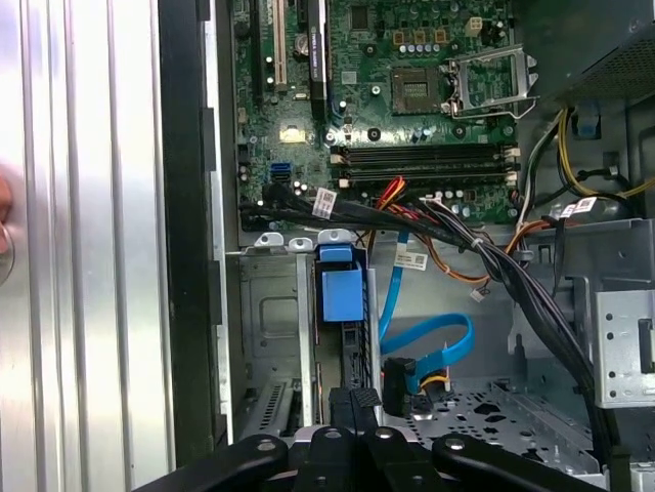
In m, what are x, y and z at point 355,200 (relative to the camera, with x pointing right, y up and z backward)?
(0.026, 0.043, -0.350)

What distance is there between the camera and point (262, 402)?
12.47 inches

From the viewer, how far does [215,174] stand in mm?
203

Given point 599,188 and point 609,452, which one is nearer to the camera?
point 609,452

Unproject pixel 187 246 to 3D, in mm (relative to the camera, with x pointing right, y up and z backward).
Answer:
(-66, 2, -196)

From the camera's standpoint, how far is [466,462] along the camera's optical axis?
4.05 inches

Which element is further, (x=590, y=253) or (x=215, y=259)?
(x=590, y=253)

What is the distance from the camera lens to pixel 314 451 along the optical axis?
102 millimetres

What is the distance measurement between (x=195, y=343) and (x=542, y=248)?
26.4 cm

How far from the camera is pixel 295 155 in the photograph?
35.4 centimetres

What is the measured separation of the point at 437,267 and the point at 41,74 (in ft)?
1.336

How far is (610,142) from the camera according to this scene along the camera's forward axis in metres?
0.366

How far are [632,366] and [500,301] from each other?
0.525 ft

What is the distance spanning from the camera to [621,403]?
0.210m

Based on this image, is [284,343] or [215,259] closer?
[215,259]

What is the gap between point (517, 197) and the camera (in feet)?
1.146

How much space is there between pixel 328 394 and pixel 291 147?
217 millimetres
